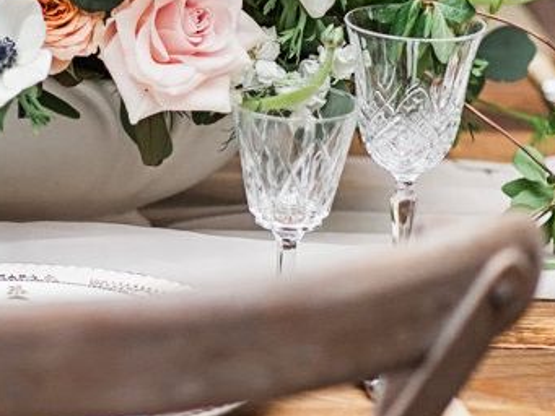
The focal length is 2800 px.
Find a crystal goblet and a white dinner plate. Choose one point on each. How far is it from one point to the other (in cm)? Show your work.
Crystal goblet: at (409, 98), depth ≈ 174.9 cm
White dinner plate: at (17, 290), depth ≈ 170.2 cm
Difference in the image plane ≈ 26.8 cm
Depth difference = 174.9 − 170.2 = 4.7 cm
Total distance = √(difference in the image plane² + depth difference²) = √(26.8² + 4.7²) = 27.2 cm
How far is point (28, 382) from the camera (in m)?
1.248
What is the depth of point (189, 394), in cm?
127.1
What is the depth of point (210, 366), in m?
1.269
